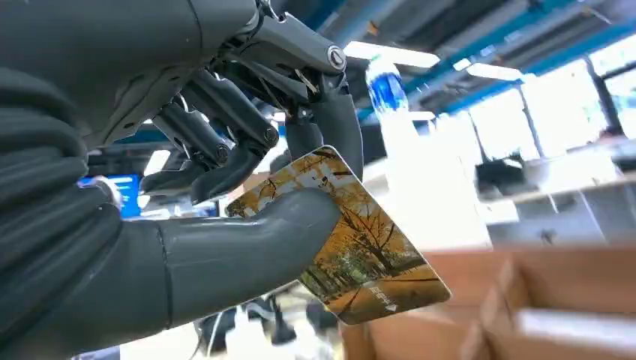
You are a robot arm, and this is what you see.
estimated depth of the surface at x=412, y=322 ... 20.4 centimeters
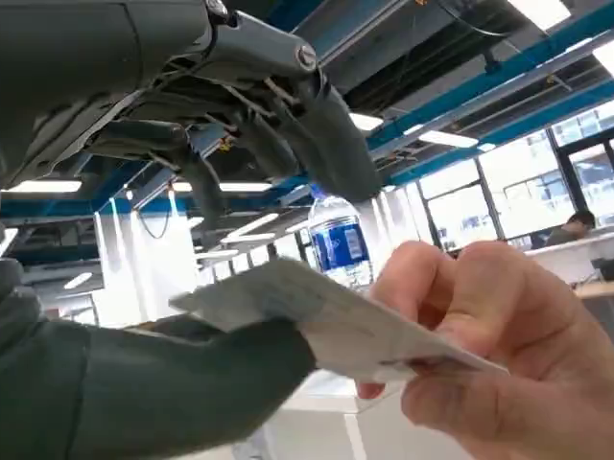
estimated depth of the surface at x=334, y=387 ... 41.6 centimeters
